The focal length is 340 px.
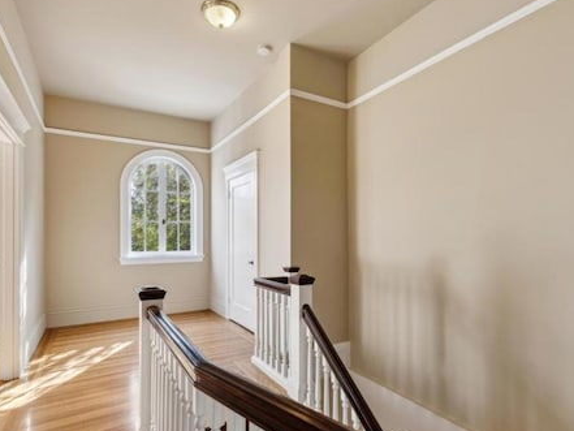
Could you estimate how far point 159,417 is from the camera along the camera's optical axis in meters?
1.70

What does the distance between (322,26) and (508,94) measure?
1635 millimetres

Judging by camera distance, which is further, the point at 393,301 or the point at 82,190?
the point at 82,190

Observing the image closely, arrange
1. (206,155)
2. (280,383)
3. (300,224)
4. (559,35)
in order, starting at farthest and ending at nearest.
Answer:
(206,155), (300,224), (280,383), (559,35)

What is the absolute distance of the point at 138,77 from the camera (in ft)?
13.1

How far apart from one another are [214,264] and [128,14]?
3302mm

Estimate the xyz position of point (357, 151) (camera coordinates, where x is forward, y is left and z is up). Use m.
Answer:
(3.52, -0.71, 0.63)

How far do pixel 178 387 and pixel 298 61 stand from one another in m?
3.05

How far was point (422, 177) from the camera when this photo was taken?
9.40 ft

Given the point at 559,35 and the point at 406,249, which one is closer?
the point at 559,35

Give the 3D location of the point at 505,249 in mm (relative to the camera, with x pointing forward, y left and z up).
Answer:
(2273, -1448, -231)

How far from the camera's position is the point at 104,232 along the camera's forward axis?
465 centimetres

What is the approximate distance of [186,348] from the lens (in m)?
1.21

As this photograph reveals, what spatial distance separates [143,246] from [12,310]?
2.23 metres

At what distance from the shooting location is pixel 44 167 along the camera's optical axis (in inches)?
168

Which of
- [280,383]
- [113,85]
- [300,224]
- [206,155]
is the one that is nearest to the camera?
[280,383]

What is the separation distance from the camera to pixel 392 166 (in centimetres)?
314

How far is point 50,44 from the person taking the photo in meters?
3.34

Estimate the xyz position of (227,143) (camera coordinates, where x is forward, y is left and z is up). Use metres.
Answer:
(4.84, 0.83, 0.97)

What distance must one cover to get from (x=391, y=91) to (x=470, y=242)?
1532mm

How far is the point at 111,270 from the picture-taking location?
465 centimetres

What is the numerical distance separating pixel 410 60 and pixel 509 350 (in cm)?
237

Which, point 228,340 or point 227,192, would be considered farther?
point 227,192
